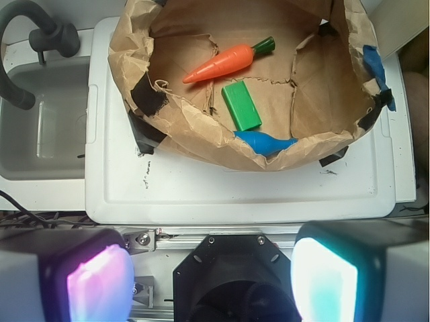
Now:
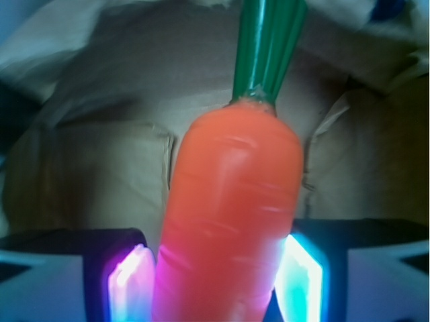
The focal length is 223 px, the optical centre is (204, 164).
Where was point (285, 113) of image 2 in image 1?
[282, 45]
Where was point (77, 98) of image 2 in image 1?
[170, 21]
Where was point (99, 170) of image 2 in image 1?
[172, 63]
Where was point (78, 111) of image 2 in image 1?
[167, 30]
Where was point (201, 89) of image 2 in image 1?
[236, 28]
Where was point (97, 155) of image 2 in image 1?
[173, 55]
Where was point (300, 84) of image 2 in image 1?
[291, 32]
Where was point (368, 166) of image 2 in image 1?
[331, 79]
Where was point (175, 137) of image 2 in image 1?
[218, 50]
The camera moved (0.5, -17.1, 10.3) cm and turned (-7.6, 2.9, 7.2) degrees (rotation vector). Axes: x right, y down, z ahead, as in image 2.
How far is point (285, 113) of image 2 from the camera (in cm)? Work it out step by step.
Same point in image 1: (282, 45)
Lens distortion: small
Without the rotation = (282, 45) rotated by (7.6, -2.9, -7.2) degrees = (257, -3)
Shift in y = -3 - 113 = -116 px
Pixels from centre = -3 - 164 = -167 px
Depth = (focal length * move down - pixels from centre * move ahead) / shift = (223 * (-17.1) - (-167) * 10.3) / (-116) = (-3813.3 - (-1720.1)) / (-116) = -2093.2 / (-116) = 18.0 cm
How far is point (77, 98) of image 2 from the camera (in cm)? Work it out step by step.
Same point in image 1: (170, 21)
Lens distortion: too large to triangulate
Estimated depth ≈ 15.2 cm
